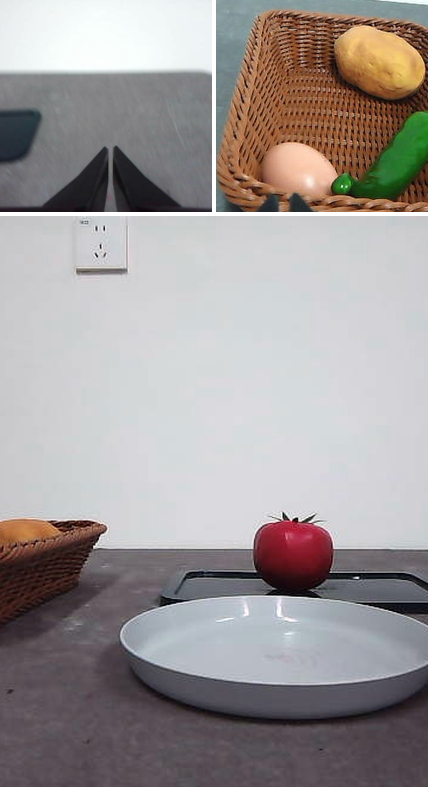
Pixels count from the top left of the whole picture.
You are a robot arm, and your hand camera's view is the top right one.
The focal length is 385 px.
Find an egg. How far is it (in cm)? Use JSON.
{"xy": [298, 169], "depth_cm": 24.2}
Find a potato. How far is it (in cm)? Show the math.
Pixel: (379, 62)
Opposite edges: (334, 42), (422, 83)
Apparent size = √((422 - 334)² + (83 - 42)²) = 97 px
Actual size ≈ 9.5 cm
Distance = focal length · actual size / apparent size = 385 · 9.5 / 97 = 37.7 cm
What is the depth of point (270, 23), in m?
0.411
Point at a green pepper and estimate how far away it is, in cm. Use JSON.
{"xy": [400, 157], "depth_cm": 27.6}
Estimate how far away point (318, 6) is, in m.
0.657
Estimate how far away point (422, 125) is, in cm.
30.2
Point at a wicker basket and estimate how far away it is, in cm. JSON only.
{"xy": [261, 91], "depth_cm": 31.6}
